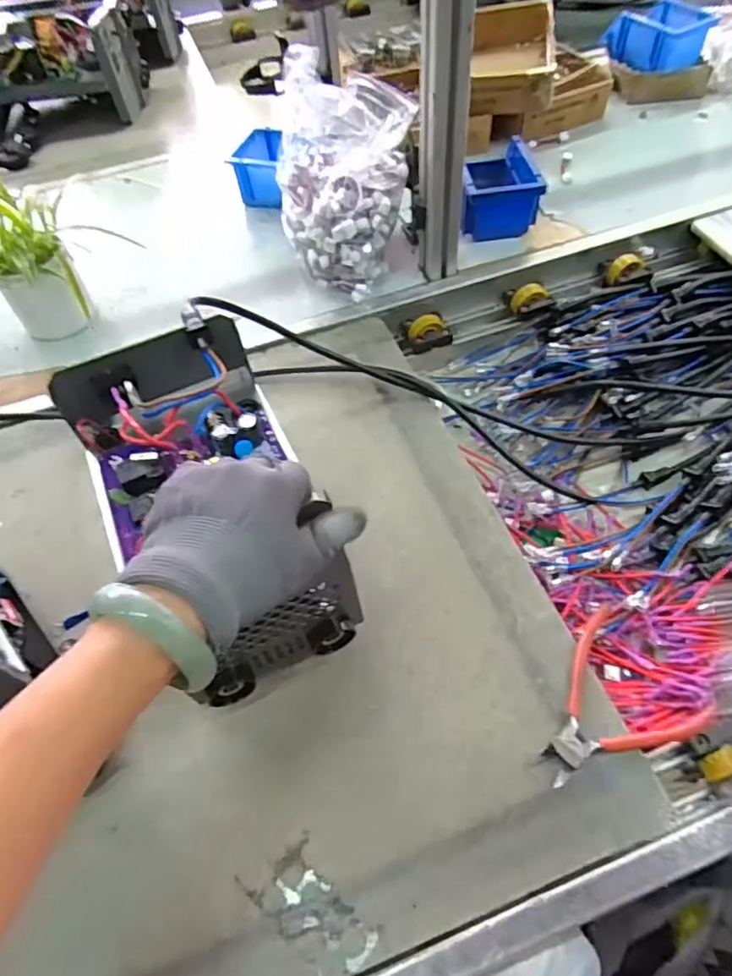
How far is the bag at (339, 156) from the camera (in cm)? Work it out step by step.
Endpoints: (361, 74), (330, 286)
Real span ≈ 26.1 cm
Span in the image = √((361 − 330)² + (286 − 74)²) = 214 px
Focal length ≈ 590 px
Distance = focal length × real span ÷ span in the image = 590 × 26.1 ÷ 214 = 72.0 cm
